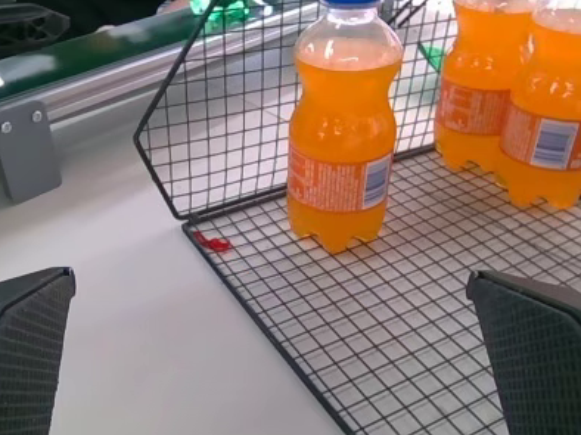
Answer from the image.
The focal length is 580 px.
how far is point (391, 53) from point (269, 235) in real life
5.4in.
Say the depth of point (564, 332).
3.1in.
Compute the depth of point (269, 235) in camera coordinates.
15.1in.
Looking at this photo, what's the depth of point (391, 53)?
12.3in.
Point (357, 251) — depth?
14.6in.
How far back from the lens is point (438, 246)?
14.8in.
